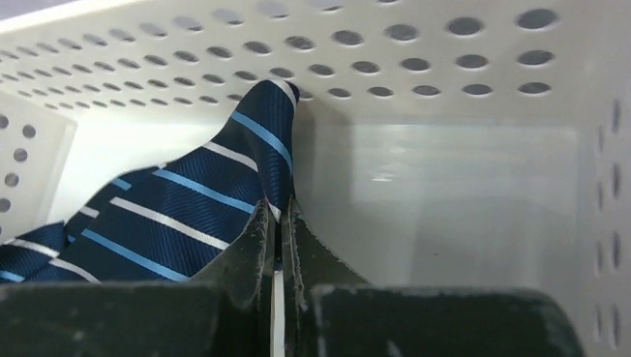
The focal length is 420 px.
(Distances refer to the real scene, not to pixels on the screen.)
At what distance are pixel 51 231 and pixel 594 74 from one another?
0.245 m

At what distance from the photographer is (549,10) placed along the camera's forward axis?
98 millimetres

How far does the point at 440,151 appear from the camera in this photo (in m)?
0.149

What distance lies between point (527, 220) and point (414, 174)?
0.037m

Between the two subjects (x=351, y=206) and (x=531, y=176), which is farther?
(x=351, y=206)

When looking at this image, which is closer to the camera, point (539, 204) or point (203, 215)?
point (539, 204)

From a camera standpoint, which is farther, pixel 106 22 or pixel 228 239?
pixel 228 239

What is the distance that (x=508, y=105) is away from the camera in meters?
0.137

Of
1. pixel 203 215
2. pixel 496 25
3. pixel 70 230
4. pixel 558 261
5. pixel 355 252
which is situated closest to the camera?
pixel 496 25

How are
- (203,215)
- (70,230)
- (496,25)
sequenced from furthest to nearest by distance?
(70,230)
(203,215)
(496,25)

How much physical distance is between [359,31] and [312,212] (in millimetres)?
74

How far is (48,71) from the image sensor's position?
177 mm

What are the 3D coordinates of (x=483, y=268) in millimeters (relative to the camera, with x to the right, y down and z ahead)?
(51, 27, 133)

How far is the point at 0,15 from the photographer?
0.348m

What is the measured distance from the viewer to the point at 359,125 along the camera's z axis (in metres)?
0.166

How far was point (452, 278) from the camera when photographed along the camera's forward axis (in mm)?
136

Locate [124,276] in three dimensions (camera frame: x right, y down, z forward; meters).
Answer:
(-0.085, 0.043, 0.180)

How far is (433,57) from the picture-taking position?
0.396 ft

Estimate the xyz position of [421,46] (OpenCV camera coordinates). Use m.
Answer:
(0.029, -0.037, 0.117)

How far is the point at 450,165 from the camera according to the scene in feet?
0.476

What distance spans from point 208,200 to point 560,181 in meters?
0.127

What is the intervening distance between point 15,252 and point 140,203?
0.091 m

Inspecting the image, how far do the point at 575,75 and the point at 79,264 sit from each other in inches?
8.32
